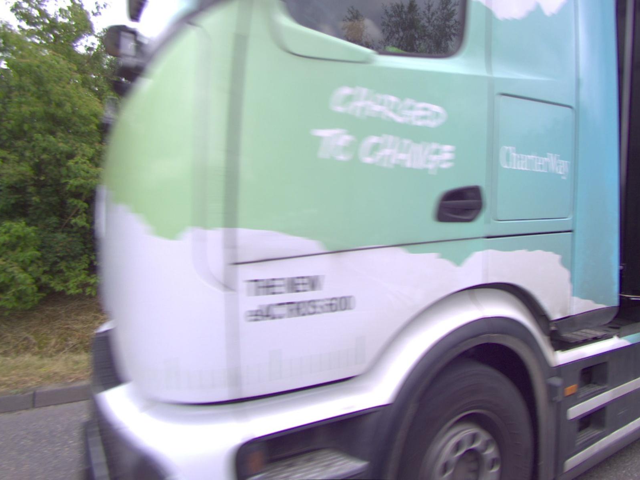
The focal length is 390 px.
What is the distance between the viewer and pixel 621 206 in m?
2.37

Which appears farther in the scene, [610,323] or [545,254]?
[610,323]

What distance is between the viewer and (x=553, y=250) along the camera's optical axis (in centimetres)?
201

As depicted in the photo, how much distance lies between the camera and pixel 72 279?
5.80 m

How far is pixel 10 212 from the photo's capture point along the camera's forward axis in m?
5.89

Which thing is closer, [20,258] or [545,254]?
[545,254]

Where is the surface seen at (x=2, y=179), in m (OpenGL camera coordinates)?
(-3.89, 0.71, -5.12)

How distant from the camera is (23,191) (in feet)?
19.6

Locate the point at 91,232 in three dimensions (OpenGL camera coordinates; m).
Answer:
(-3.25, 0.11, -5.88)

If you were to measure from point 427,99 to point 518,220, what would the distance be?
2.46ft

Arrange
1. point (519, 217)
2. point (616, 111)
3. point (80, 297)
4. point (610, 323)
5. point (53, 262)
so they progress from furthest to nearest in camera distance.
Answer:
point (80, 297) → point (53, 262) → point (610, 323) → point (616, 111) → point (519, 217)

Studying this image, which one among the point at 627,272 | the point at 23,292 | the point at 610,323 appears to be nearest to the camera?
the point at 627,272

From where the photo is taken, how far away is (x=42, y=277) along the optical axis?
5.74 m

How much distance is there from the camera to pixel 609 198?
7.54ft

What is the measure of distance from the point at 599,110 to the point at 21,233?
242 inches

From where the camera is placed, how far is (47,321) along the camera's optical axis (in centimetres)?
553

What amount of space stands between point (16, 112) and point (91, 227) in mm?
1747

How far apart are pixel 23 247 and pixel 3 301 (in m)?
0.79

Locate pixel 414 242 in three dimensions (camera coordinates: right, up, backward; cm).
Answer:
(39, -1, -157)

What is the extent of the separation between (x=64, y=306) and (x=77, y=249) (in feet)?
2.63

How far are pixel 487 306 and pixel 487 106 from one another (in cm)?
86

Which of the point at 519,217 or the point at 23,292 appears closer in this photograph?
the point at 519,217

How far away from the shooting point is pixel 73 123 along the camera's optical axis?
18.1 feet
